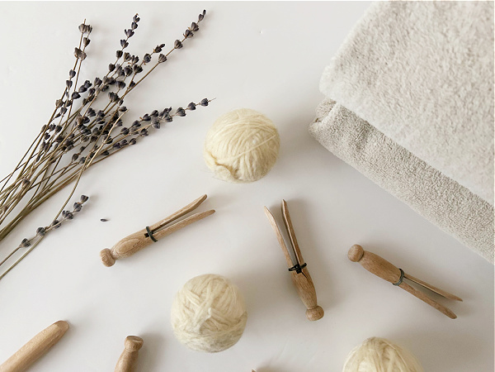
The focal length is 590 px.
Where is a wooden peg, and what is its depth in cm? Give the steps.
Location: (298, 268)
Endpoints: (266, 207), (317, 319)
Size in the image = sqrt((317 - 266)^2 + (319 - 207)^2) = 123 px
True size ≈ 11.1 cm
Distance from the camera = focal length * true size / size in the image = 590 * 11.1 / 123 = 53.2 cm
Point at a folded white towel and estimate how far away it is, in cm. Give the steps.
Location: (406, 177)
Endpoints: (317, 112), (492, 238)
Size in the image = sqrt((492 - 317)^2 + (238 - 112)^2) = 216 px
True size ≈ 18.3 cm
Distance from the camera = focal length * true size / size in the image = 590 * 18.3 / 216 = 50.0 cm
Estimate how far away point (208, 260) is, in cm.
54.4
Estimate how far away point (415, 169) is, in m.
0.500
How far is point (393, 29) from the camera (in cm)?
44.7
